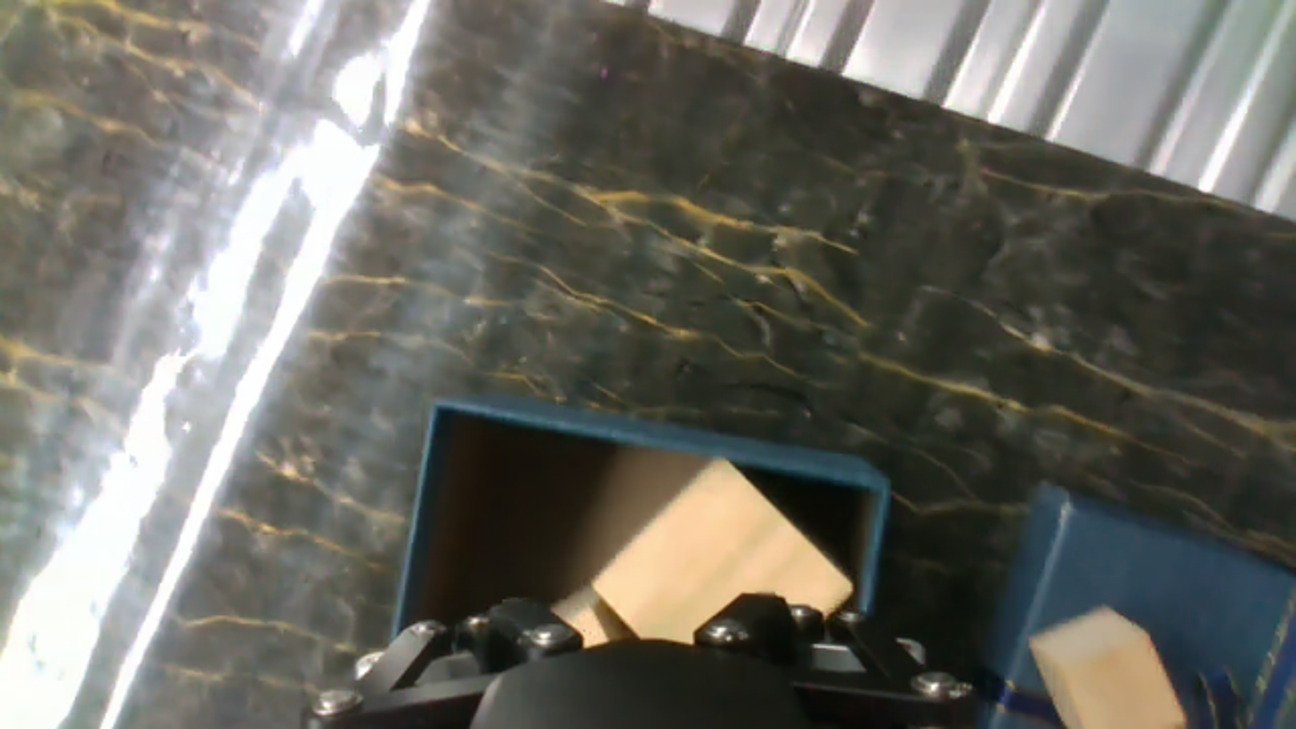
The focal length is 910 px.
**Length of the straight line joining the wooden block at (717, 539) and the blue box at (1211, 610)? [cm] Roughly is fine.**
17

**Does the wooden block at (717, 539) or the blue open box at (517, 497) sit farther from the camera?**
blue open box

